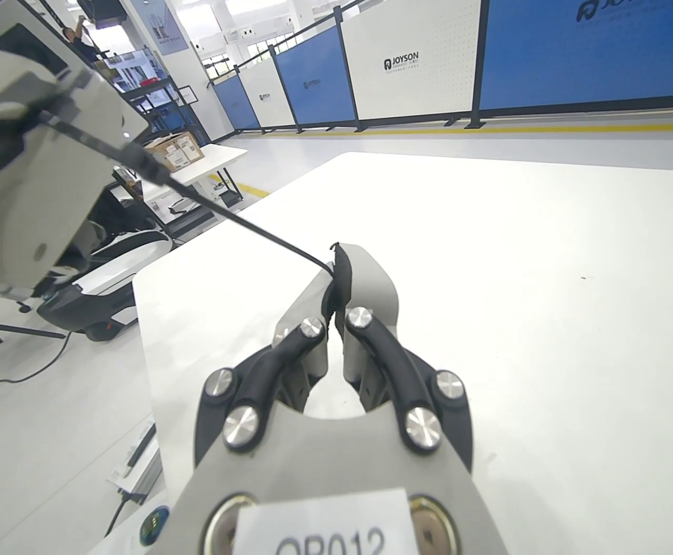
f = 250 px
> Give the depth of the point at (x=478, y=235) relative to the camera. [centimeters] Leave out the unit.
28.9
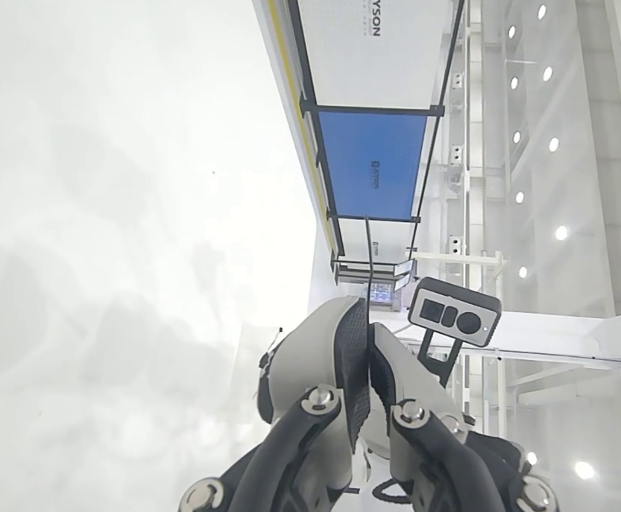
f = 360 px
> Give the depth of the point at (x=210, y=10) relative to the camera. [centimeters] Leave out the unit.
36.1
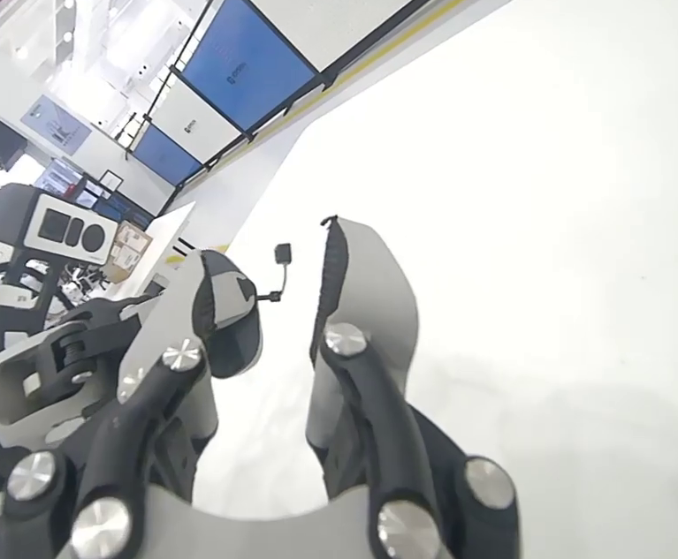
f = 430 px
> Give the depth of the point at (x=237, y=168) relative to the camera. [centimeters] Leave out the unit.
361.7
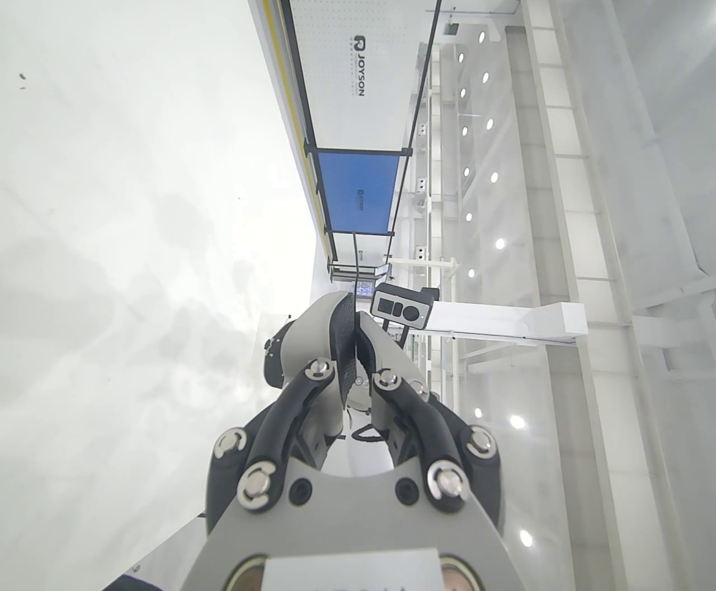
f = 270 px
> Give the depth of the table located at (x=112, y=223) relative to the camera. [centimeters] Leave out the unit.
16.9
